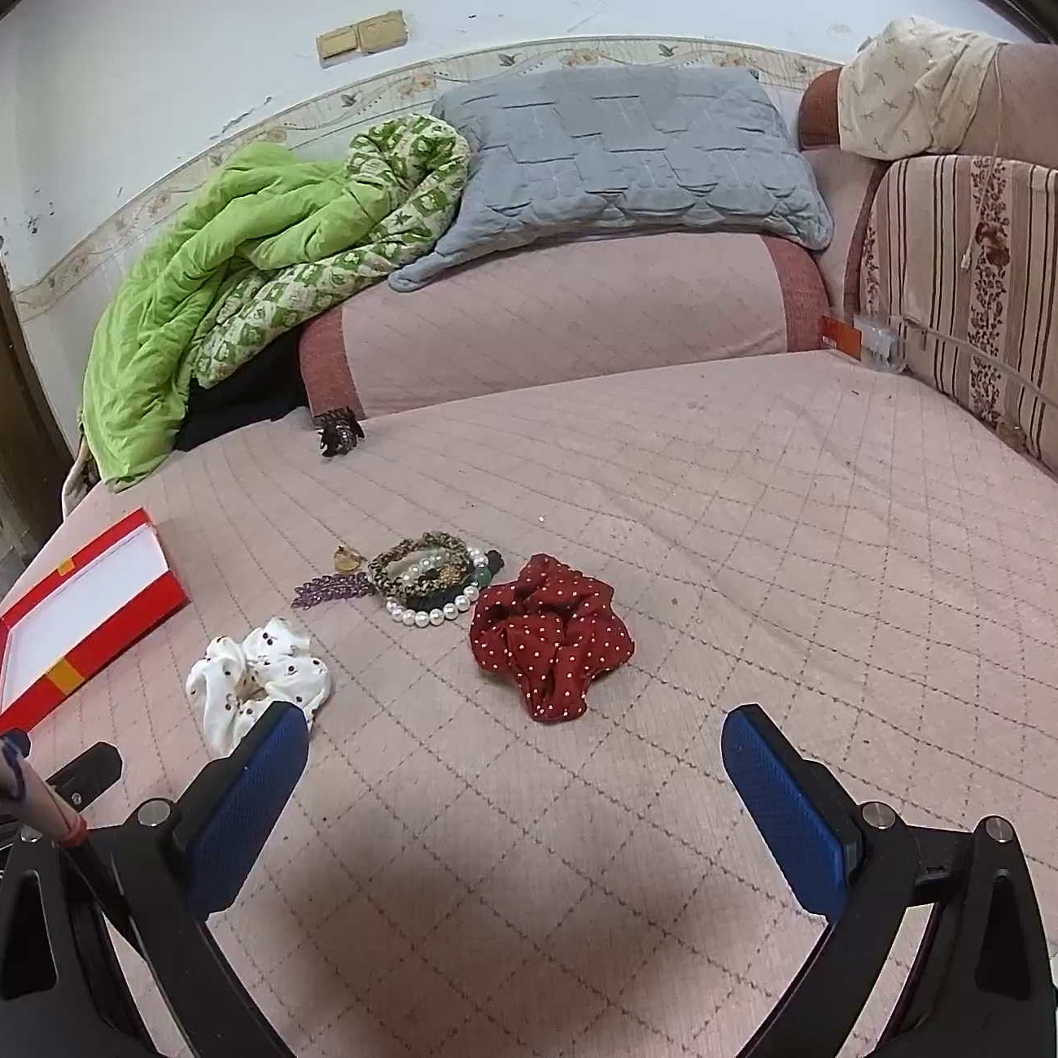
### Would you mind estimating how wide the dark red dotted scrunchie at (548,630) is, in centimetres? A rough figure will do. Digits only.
7

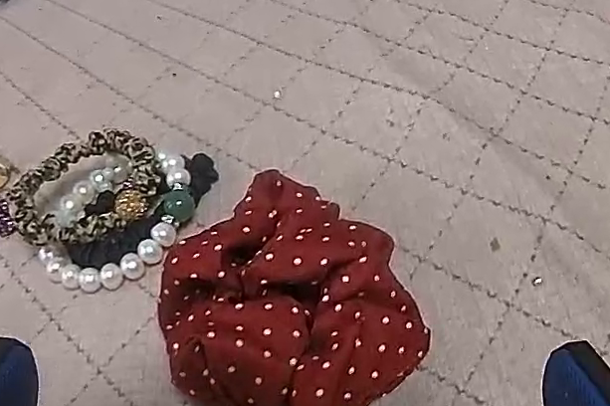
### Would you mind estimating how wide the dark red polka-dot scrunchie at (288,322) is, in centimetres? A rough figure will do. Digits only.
7

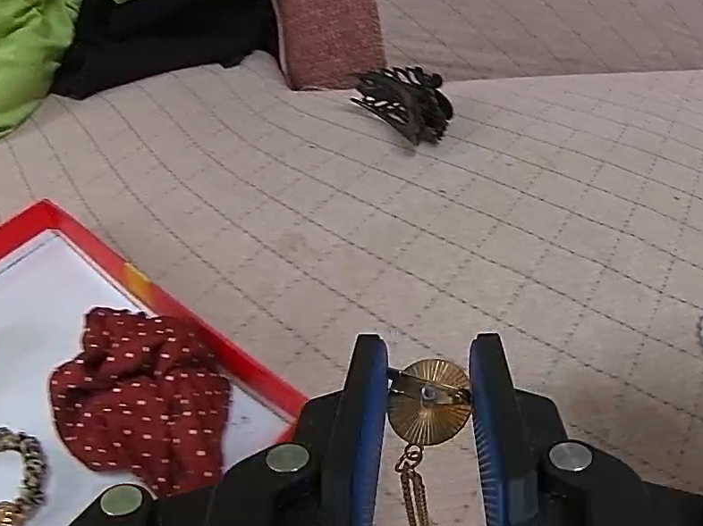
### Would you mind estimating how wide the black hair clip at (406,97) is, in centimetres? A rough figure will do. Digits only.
5

